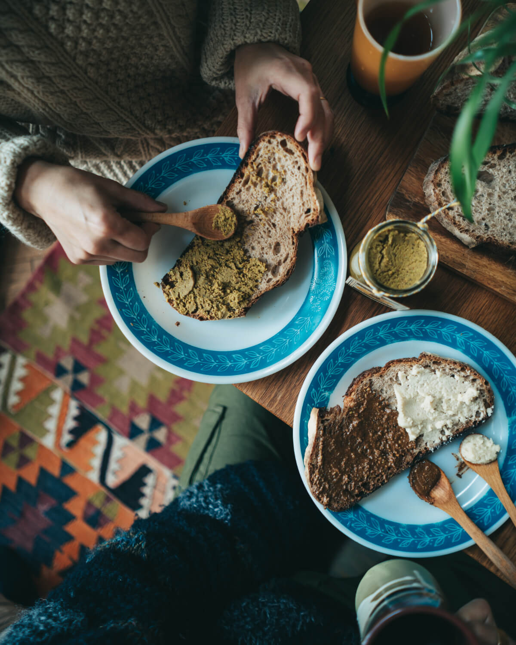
Operator: Ignore everything else; how wide is the second blue-rimmed plate @ [222, 338]?
Robot: 24.0cm
Operator: wondering how long the slice of sourdough bread @ [256, 235] is
Robot: 19.6cm
Operator: width of the slice of sourdough bread @ [256, 235]?
Robot: 9.6cm
Operator: How broad is the glass jar of green spread @ [395, 258]?
Robot: 6.8cm
